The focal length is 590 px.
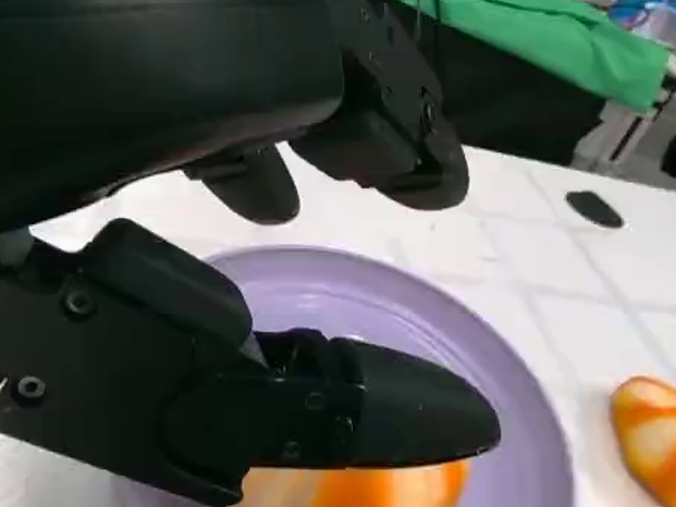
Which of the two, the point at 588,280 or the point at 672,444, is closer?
the point at 672,444

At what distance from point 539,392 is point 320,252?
0.132 meters

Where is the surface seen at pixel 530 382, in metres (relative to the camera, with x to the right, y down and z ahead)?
(0.095, 0.064, 0.286)

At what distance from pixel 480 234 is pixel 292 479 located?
306 mm

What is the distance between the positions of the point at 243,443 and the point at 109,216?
269 millimetres

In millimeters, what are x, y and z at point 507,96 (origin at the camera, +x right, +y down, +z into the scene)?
(212, -197, 736)

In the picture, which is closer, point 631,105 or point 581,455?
point 581,455

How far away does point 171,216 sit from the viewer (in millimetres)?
356

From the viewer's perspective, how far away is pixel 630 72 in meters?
0.722

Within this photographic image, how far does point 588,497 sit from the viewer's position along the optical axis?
10.78 inches

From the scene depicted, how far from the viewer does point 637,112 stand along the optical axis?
762 millimetres

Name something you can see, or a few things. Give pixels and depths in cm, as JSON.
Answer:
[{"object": "plate", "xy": [525, 462], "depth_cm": 26.2}]

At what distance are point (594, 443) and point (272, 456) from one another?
9.97 inches

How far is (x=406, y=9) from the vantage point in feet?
2.163

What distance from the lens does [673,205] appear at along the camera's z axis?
62.8cm

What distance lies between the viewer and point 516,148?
30.78 inches

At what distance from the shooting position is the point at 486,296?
383 mm

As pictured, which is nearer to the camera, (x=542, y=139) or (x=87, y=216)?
(x=87, y=216)
